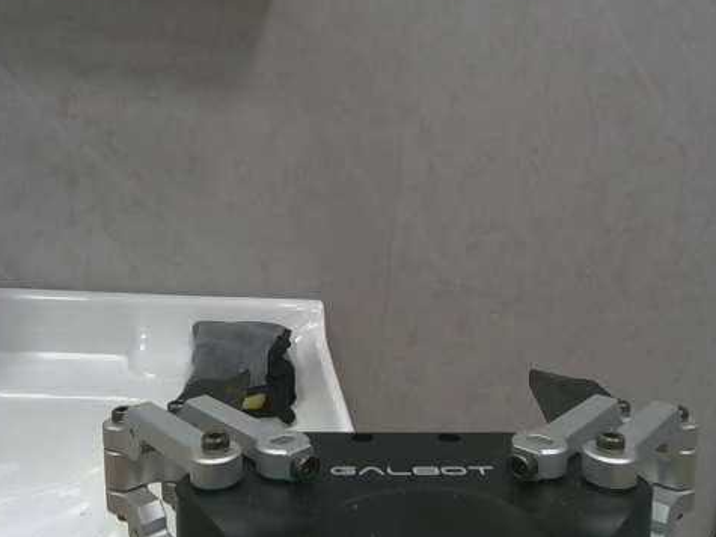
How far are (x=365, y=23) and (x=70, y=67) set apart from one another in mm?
331

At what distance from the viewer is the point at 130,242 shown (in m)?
0.687

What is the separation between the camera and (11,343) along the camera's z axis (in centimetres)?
66.1

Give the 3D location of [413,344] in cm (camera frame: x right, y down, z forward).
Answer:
(7.5, 10.1, 79.3)

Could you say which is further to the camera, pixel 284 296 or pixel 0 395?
pixel 284 296

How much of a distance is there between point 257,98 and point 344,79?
10.5 cm

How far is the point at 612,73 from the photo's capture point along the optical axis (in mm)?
737

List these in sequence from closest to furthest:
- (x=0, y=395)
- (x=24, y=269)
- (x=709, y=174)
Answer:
(x=0, y=395)
(x=24, y=269)
(x=709, y=174)

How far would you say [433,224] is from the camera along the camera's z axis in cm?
75.2

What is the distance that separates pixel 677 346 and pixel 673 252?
146 millimetres

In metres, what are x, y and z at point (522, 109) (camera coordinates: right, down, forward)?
(0.207, -0.201, 0.730)

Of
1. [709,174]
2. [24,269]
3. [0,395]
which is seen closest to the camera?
[0,395]

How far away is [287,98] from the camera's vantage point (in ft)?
2.223

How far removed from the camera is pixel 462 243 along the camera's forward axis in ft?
2.513

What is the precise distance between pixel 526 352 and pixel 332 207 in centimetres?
34.5

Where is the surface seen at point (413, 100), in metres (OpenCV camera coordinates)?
(0.067, -0.205, 0.705)

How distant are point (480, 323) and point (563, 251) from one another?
0.149 m

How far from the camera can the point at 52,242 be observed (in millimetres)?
671

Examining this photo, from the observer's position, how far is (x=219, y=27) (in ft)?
2.111

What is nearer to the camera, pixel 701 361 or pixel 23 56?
pixel 23 56

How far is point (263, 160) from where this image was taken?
2.268 ft

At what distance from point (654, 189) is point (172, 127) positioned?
2.072 feet

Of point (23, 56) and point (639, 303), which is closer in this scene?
point (23, 56)
